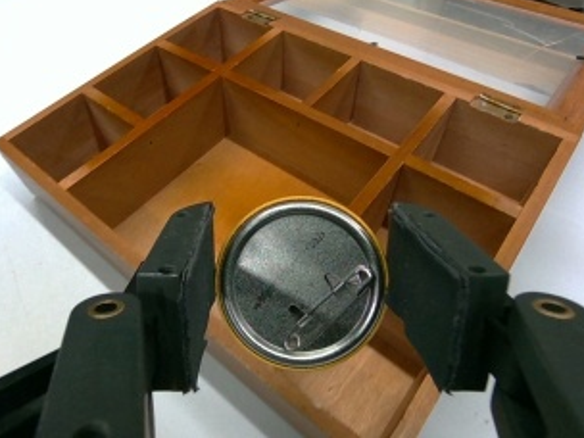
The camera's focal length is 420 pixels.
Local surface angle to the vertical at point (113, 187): 0°
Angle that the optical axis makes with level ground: 54°
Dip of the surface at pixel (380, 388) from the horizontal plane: 1°
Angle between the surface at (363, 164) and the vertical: 4°
